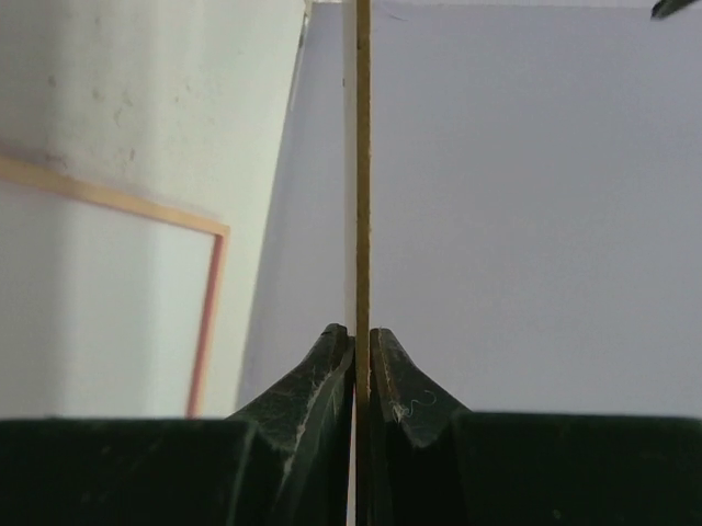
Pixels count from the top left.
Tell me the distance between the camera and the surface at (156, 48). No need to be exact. 50 cm
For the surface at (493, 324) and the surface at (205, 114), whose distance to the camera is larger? The surface at (493, 324)
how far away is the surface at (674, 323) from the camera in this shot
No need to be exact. 69 cm
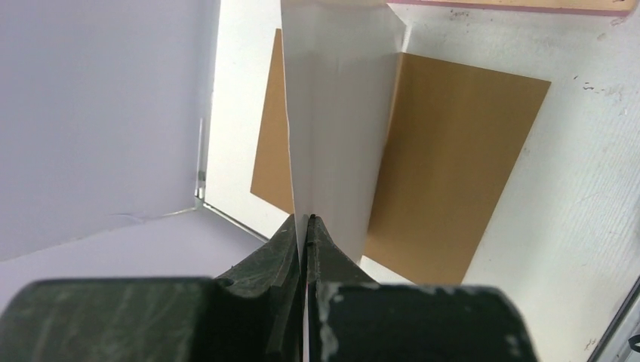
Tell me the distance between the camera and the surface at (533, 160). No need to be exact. 37 cm
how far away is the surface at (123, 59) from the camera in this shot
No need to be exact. 55 cm
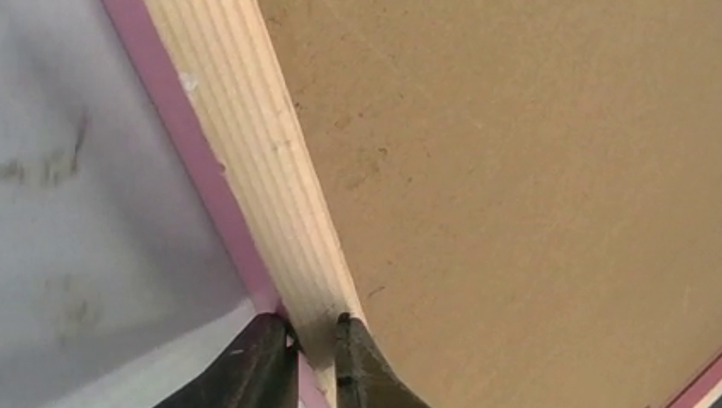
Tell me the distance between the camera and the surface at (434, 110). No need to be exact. 16 cm
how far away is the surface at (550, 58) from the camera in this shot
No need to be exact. 18 cm
